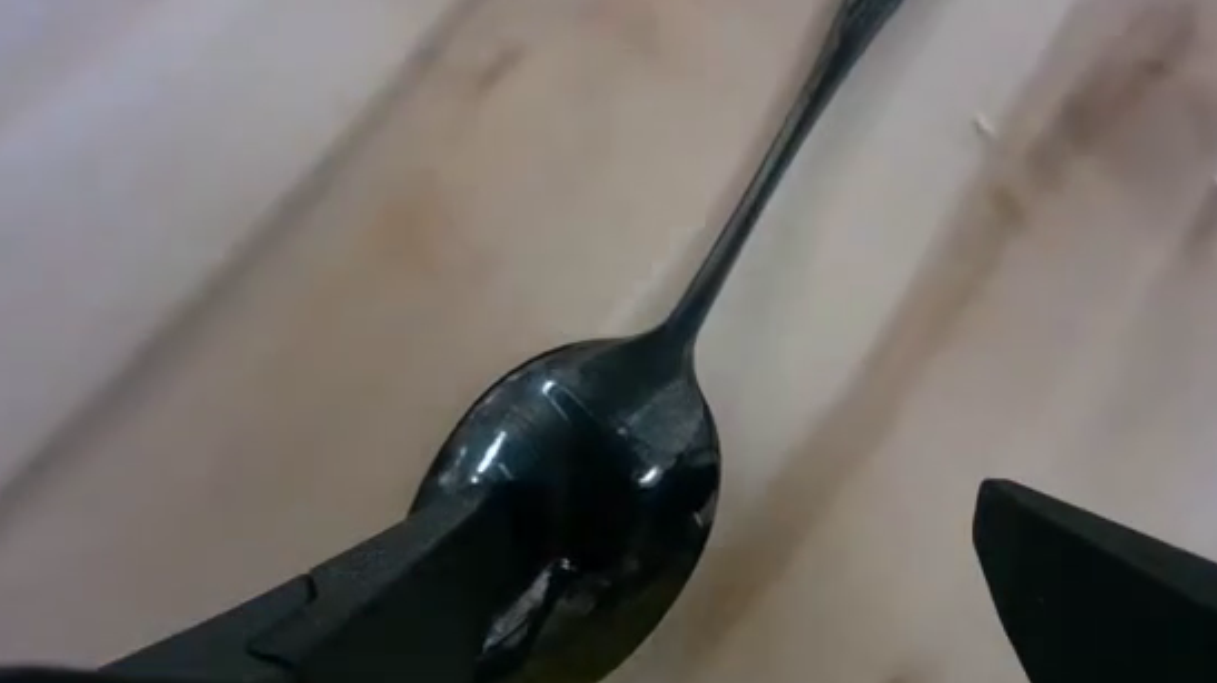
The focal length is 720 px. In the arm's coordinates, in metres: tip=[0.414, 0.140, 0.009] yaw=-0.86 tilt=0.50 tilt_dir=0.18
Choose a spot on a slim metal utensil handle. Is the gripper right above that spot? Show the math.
Slim metal utensil handle: at (855, 18)
Going straight down, the gripper lands at: (712, 503)
Offset right in the picture ≈ 0.031 m
Offset up in the picture ≈ 0.092 m
Picture right, in the arm's axes = (cos(yaw), sin(yaw)) = (cos(-0.86), sin(-0.86)) = (0.652, -0.758)
Picture up, in the arm's axes = (-sin(yaw), cos(yaw)) = (0.758, 0.652)
Move = offset right × picture right + offset up × picture up = 0.031 × (0.652, -0.758) + 0.092 × (0.758, 0.652) = (0.090, 0.036) m
Goal = tip + move = (0.414, 0.140) + (0.090, 0.036) = (0.504, 0.176) m
Length of the move = √(0.090² + 0.036²) = 0.097 m
Lined up (within 0.02 m)? 0.097 ≥ 0.02, so no
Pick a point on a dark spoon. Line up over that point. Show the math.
Dark spoon: at (588, 430)
Going straight down, the gripper lands at: (712, 503)
Offset right in the picture ≈ -0.022 m
Offset up in the picture ≈ 0.011 m
Picture right, in the arm's axes = (cos(yaw), sin(yaw)) = (cos(-0.86), sin(-0.86)) = (0.652, -0.758)
Picture up, in the arm's axes = (-sin(yaw), cos(yaw)) = (0.758, 0.652)
Move = offset right × picture right + offset up × picture up = -0.022 × (0.652, -0.758) + 0.011 × (0.758, 0.652) = (-0.006, 0.024) m
Goal = tip + move = (0.414, 0.140) + (-0.006, 0.024) = (0.408, 0.164) m
Length of the move = √((-0.006)² + 0.024²) = 0.025 m
Lined up to begin with (within 0.02 m)? 0.025 ≥ 0.02, so no
